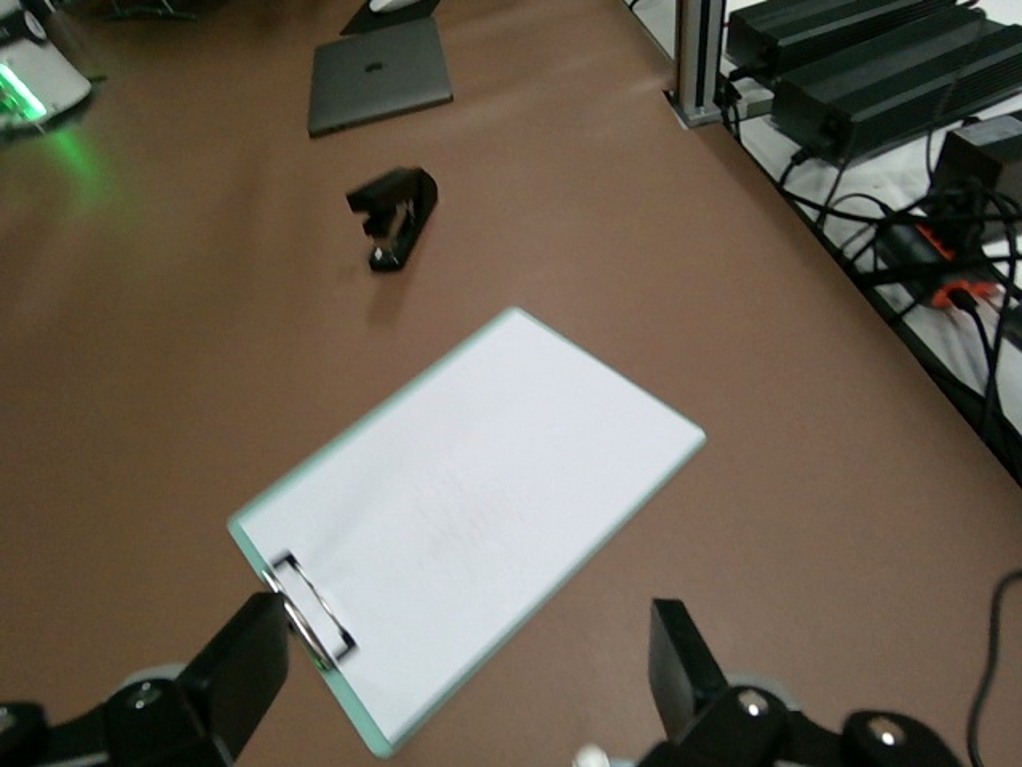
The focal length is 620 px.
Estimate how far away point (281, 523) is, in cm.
47.2
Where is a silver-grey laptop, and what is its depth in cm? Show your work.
Position in the image: (385, 72)
Edges: (311, 92), (444, 57)
Apparent size = sqrt((444 - 311)^2 + (92 - 57)^2) = 138 px
True size: about 21.1 cm
Distance = focal length * true size / apparent size = 620 * 21.1 / 138 = 94.8 cm
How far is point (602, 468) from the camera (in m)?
0.46
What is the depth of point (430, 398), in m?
0.53
